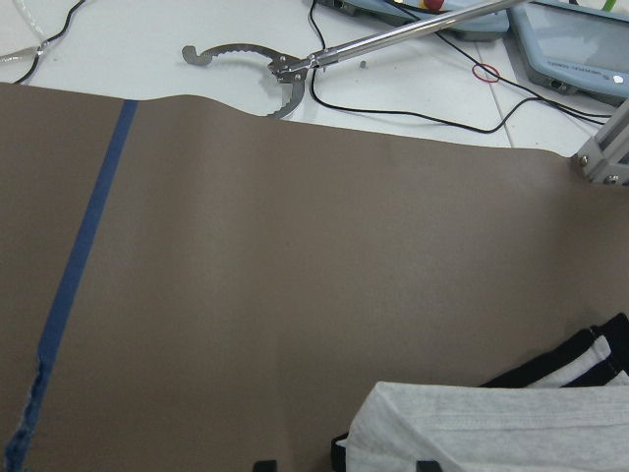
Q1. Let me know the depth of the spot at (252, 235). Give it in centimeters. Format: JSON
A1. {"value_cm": 29.5}

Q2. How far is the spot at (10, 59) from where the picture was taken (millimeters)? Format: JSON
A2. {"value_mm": 502}

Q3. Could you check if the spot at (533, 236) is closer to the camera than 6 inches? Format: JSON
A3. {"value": false}

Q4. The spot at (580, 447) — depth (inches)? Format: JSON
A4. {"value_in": 9.6}

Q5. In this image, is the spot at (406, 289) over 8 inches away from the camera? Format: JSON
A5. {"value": true}

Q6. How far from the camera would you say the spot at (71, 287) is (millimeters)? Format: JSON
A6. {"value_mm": 253}

